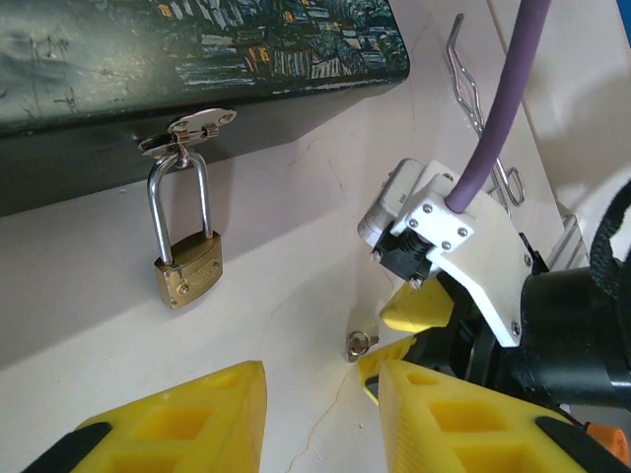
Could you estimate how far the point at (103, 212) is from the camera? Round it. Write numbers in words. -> sixteen centimetres
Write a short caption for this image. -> Yellow robot grippers work near a padlocked, painted box.
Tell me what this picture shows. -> A dark painted box with a brass padlock hanging from its metal clasp sits on a pale surface, while a robot arm with yellow gripper fingers reaches toward a small metal object and another pair of yellow fingers shows at the bottom edge.
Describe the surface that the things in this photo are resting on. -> They are on a pale, whitish surface with a few thin, crack-like reddish lines.
